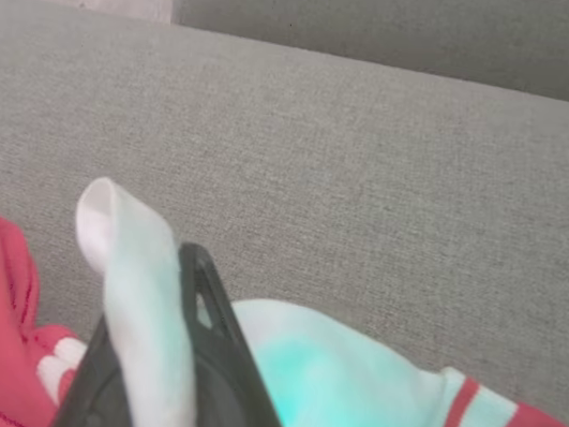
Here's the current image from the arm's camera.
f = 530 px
Not the pixel distance, the real one: how far is the spot at pixel [27, 352] from the spot at pixel [448, 277]? I need it in m. No need to be exact. Digits only.
0.15
Tell me how far into the scene the spot at pixel [328, 210] sits, measured from the camera. I need it in m. No need to be exact. Digits only.
0.22
Need depth of the spot at pixel [20, 112] from the camera. I need it in m. No need to be exact. Digits only.
0.24
What is the distance between the camera and the spot at pixel [59, 238]? I need it in m. No need to be exact. Digits only.
0.20
Is the spot at pixel [448, 277] nearer the camera than the spot at pixel [27, 352] is? Return a boolean.
false
